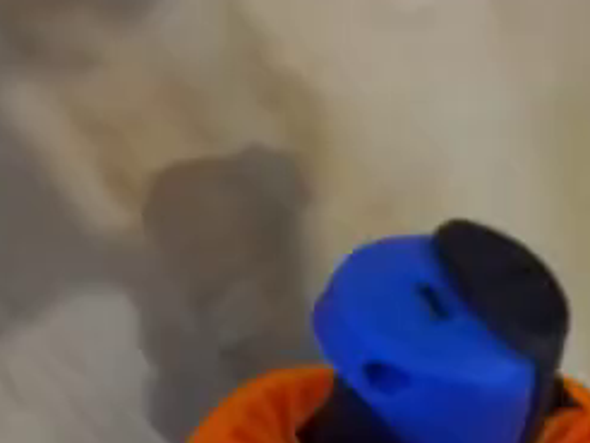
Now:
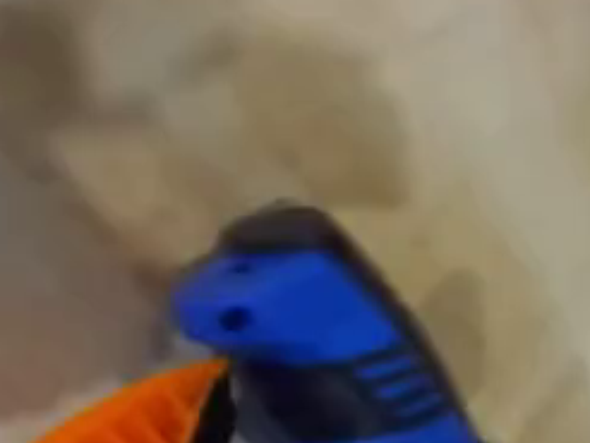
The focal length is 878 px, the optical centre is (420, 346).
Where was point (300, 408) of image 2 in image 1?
moved
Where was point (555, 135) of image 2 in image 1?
[519, 143]
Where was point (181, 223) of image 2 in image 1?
[146, 138]
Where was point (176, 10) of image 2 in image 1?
out of view
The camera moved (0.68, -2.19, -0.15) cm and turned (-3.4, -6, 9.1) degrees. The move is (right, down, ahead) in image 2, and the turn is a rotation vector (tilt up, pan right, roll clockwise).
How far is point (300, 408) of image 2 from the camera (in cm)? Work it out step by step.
Same point in image 1: it moved, so can't triangulate
Depth by eye ≈ 20.5 cm
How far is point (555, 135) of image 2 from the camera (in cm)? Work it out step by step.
Same point in image 1: (519, 143)
Lens distortion: small
Without the rotation = (519, 143) rotated by (3.4, 6, -9.1) degrees = (577, 63)
Shift in y = 63 - 135 = -72 px
Pixels from centre = 63 - 346 = -283 px
Depth = (focal length * move down - pixels from centre * move ahead) / shift = (878 * (-2.19) - (-283) * (-0.15)) / (-72) = (-1922.82 - 42.45) / (-72) = -1965.27 / (-72) = 27.3 cm
